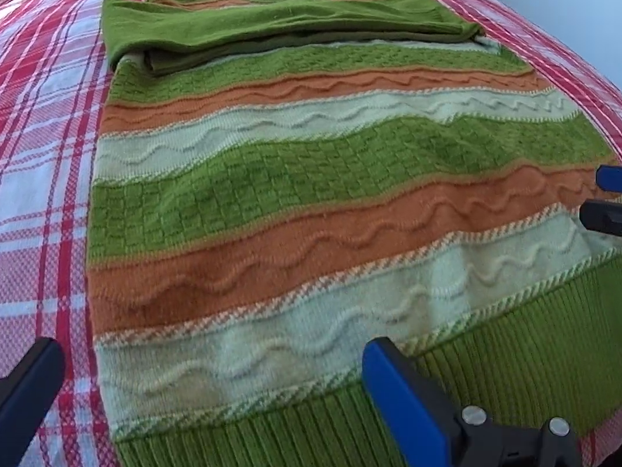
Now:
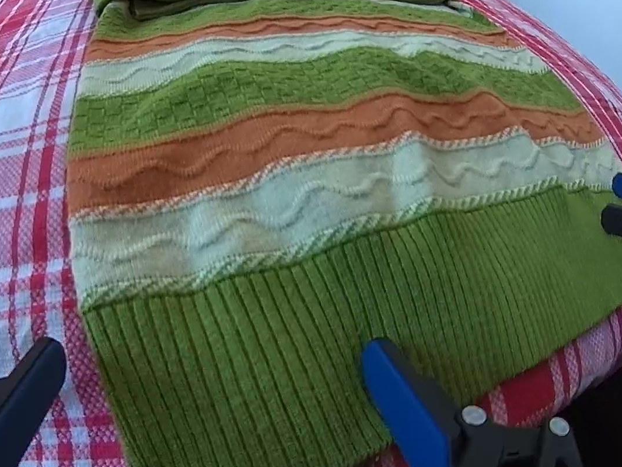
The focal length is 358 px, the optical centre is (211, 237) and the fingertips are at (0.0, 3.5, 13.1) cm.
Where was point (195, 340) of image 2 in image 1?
out of view
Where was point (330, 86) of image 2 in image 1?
[367, 172]
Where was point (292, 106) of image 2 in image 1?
[328, 205]
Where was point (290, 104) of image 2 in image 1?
[326, 202]
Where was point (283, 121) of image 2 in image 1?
[319, 227]
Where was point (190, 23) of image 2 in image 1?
[211, 81]
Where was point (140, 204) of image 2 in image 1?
[168, 327]
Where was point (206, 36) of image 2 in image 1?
[230, 104]
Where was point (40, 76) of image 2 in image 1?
[53, 144]
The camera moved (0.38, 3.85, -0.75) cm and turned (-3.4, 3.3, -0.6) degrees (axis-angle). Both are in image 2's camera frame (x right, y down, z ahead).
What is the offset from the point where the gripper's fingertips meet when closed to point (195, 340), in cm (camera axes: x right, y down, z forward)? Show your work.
Match in image 1: out of view, so can't triangulate
Depth by eye ≈ 11.0 cm
Right of the camera = (x - centre x) · depth / focal length = (195 - 211) · 11.0 / 358 = -0.5 cm
Down from the camera = (y - centre y) · depth / focal length = (340 - 237) · 11.0 / 358 = 3.2 cm
From the fingertips = (right, down, depth) - fingertips = (-0.5, 3.2, 11.0) - (0.0, 3.5, 13.1) = (-0.5, -0.3, -2.1) cm
Would the fingertips close on that exact spot? yes
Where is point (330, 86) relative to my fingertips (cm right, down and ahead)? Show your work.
Match in image 1: (367, 172)
Lens distortion: too large to triangulate
Depth by eye ≈ 16.4 cm
Right of the camera ≈ 6.1 cm
Down from the camera ≈ -7.7 cm
From the fingertips = (right, down, depth) - fingertips = (6.1, -7.7, 16.4) - (0.0, 3.5, 13.1) = (6.1, -11.2, 3.3) cm
Would the fingertips close on that exact spot? no
